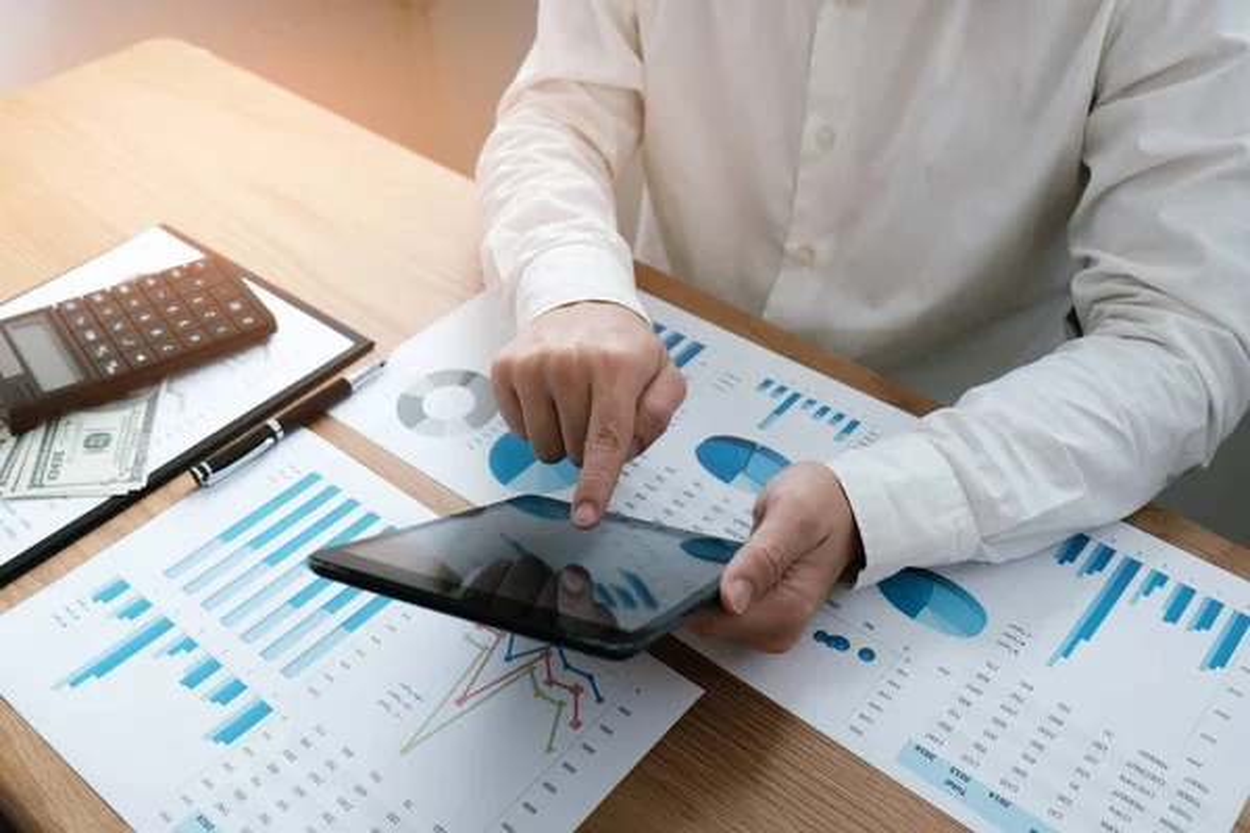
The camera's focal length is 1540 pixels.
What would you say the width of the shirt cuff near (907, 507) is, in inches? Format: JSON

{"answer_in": 2.7}

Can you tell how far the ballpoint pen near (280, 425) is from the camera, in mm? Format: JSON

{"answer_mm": 851}

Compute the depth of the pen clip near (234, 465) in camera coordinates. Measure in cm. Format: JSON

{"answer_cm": 83.3}

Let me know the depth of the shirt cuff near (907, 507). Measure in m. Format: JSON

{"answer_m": 0.773}

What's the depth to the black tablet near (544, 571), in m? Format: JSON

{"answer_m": 0.705}

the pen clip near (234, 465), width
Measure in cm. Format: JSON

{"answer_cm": 0.5}

